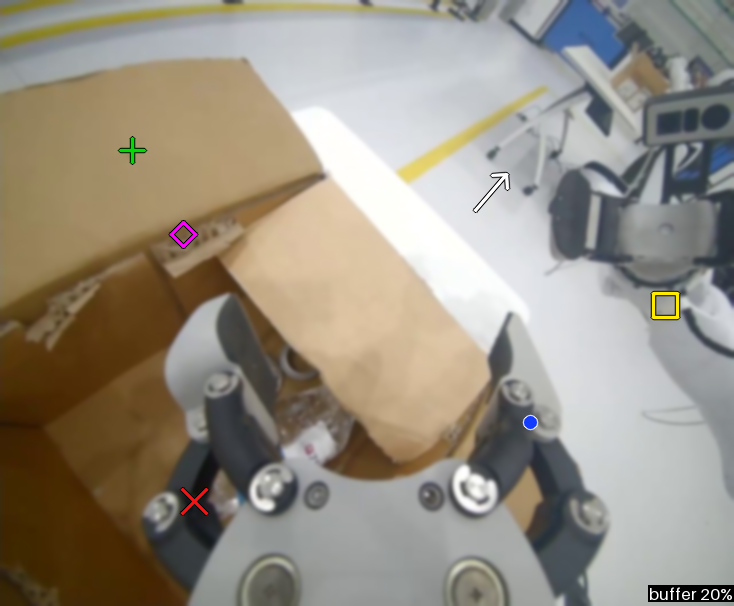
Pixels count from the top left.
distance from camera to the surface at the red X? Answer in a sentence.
The scene depth at the surface at the red X is 6.9 cm.

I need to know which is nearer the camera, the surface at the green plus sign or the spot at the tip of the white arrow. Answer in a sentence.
Checking the surface at the green plus sign against the spot at the tip of the white arrow, the one with less depth is the surface at the green plus sign.

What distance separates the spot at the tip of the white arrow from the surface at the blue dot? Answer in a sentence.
distance from the spot at the tip of the white arrow to the surface at the blue dot is roughly 252.0 cm

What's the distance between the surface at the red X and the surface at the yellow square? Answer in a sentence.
Measured in 3D, the distance from the surface at the red X to the surface at the yellow square is 35.9 cm.

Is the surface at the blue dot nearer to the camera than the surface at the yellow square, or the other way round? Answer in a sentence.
In the depth comparison of the surface at the yellow square and the surface at the blue dot, the closer one is the surface at the blue dot.

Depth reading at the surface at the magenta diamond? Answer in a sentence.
The distance from the camera to the surface at the magenta diamond is 18.0 cm.

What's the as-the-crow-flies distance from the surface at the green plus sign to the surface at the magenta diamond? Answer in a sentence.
In the real scene, the surface at the green plus sign and the surface at the magenta diamond are separated by 6.2 cm, point to point.

